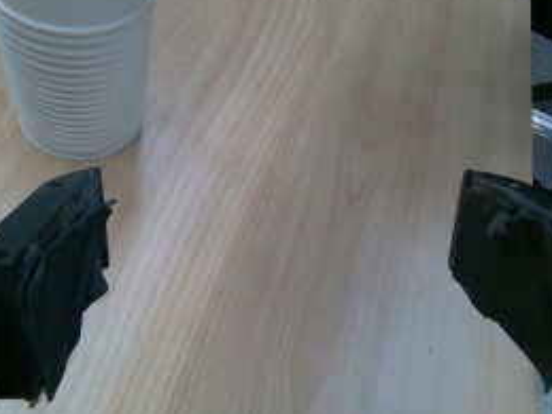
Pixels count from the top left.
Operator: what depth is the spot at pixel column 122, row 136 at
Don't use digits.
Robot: Ten inches
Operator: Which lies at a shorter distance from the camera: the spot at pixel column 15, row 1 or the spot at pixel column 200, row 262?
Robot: The spot at pixel column 15, row 1
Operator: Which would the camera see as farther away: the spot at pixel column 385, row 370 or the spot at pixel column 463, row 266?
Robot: The spot at pixel column 385, row 370
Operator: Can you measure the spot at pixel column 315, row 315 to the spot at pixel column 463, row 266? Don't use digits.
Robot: Seven inches
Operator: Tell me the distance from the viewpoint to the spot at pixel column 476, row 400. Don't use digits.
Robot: Ten inches
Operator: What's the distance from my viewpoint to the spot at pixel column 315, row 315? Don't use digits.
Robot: Ten inches
